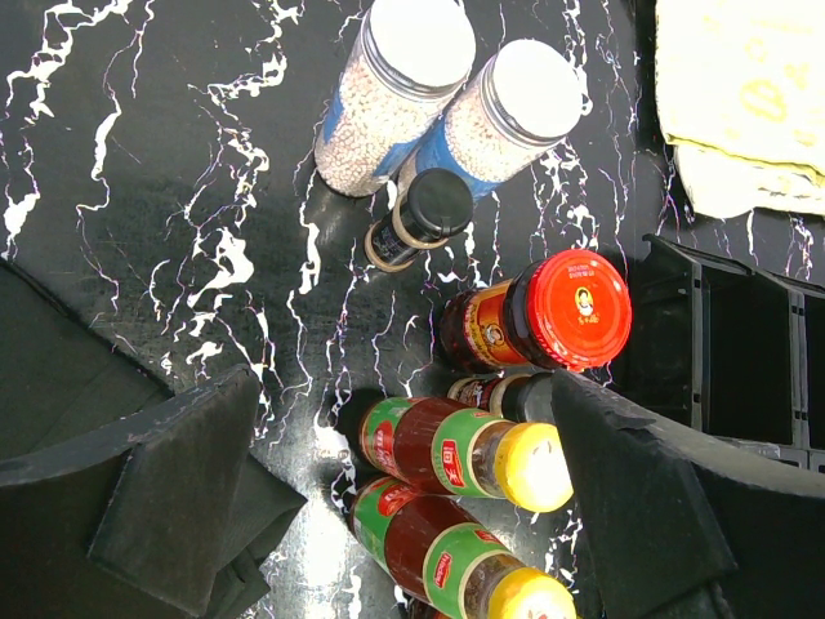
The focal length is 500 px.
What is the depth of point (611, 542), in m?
0.106
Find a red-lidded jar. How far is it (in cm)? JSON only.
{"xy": [560, 315], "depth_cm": 26.9}
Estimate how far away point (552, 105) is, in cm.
26.9
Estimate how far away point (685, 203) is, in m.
0.508
